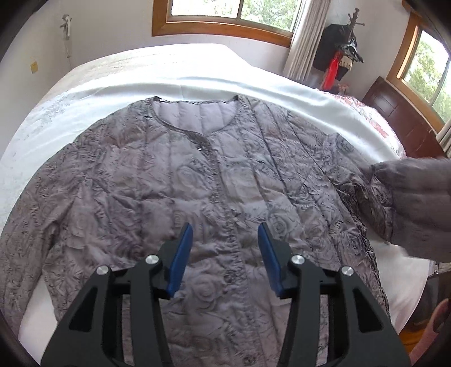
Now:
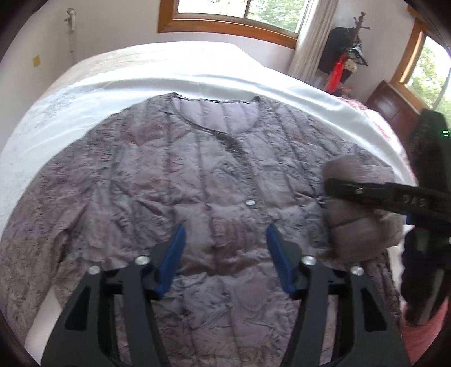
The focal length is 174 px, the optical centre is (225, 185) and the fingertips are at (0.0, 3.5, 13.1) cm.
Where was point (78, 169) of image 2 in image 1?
[67, 170]
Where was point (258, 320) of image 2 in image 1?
[211, 311]
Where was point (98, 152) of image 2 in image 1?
[85, 154]
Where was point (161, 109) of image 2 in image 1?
[140, 113]
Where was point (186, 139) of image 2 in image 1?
[160, 140]
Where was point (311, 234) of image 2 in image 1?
[276, 228]
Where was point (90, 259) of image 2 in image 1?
[72, 246]
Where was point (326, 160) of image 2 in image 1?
[303, 155]
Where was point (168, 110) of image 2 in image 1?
[148, 114]
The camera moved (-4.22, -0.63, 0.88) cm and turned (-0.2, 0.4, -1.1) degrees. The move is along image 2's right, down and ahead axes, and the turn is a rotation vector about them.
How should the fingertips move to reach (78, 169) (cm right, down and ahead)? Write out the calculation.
In image 1: (67, 170)
Lens distortion: too large to triangulate
Depth by eye ≈ 16.7 cm
Right of the camera ≈ -19.6 cm
Down from the camera ≈ -2.1 cm
Offset = (right, down, depth) − fingertips = (-19.6, -2.1, 16.7) − (0.0, 3.5, 13.1) = (-19.6, -5.6, 3.6) cm
Between the fingers? no
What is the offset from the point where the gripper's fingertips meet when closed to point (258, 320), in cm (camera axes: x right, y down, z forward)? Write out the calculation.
In image 1: (211, 311)
Lens distortion: too large to triangulate
Depth by eye ≈ 11.3 cm
Right of the camera ≈ 2.8 cm
Down from the camera ≈ 11.5 cm
Offset = (right, down, depth) − fingertips = (2.8, 11.5, 11.3) − (0.0, 3.5, 13.1) = (2.8, 8.0, -1.8) cm
Between the fingers? no
